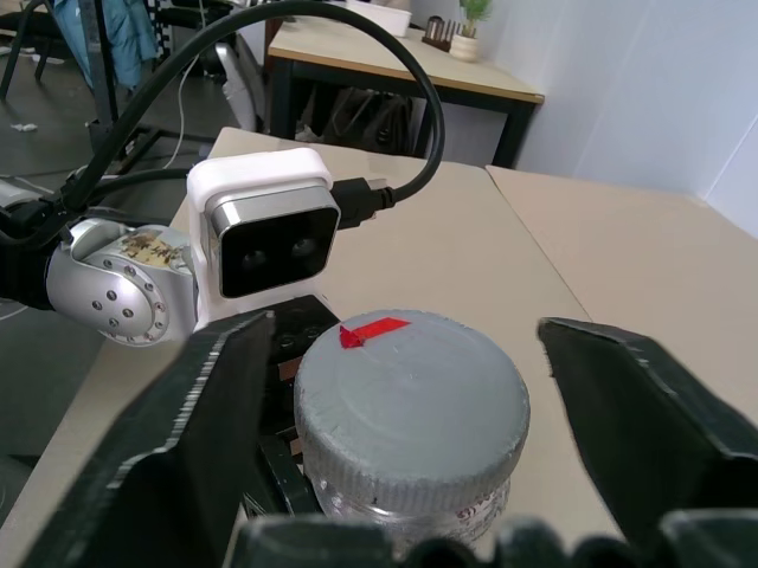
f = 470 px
The width of the grey lid is 4.8 cm.
The distance from the camera to the grey lid is 9.7 cm.
